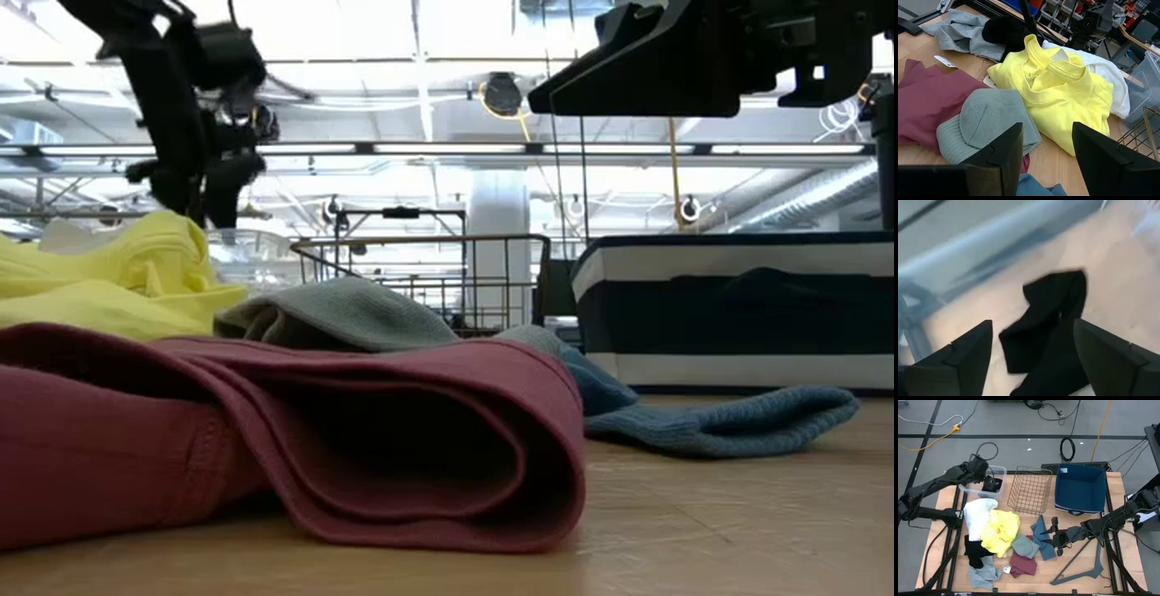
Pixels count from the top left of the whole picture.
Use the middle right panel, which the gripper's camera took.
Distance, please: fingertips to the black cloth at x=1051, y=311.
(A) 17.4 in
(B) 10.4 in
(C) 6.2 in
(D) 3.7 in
C
